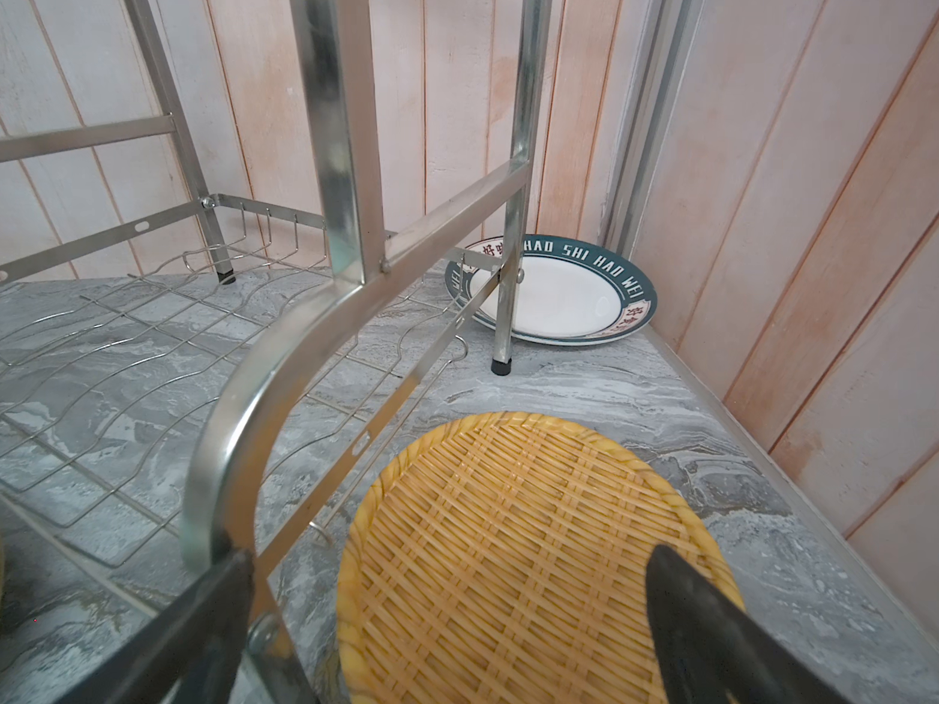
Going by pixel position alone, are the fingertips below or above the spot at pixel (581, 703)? The fingertips appear above the spot at pixel (581, 703) in the shot.
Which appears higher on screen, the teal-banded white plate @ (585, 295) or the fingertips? The teal-banded white plate @ (585, 295) is higher in the picture.
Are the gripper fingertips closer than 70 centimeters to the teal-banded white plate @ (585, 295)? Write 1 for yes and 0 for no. 1
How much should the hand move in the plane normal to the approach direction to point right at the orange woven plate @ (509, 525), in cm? The gripper should go 2.9 centimeters right and 9.2 centimeters down.
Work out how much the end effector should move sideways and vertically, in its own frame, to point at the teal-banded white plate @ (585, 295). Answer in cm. Go 13.4 centimeters right and 5.7 centimeters down.
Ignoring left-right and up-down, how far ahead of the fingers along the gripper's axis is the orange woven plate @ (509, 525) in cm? Around 9.1 centimeters forward.
